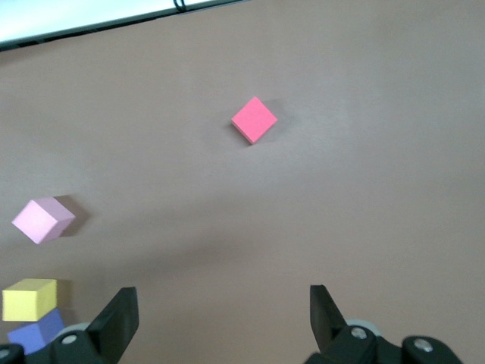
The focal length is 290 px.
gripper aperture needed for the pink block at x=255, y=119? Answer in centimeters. Looks like 6.3 centimeters.
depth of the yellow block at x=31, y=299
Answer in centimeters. That's 55.1 centimeters.
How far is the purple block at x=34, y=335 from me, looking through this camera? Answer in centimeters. Maybe 55.3 centimeters.
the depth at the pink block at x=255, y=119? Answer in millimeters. About 532 millimeters from the camera.
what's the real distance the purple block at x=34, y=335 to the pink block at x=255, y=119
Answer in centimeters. 58.2 centimeters
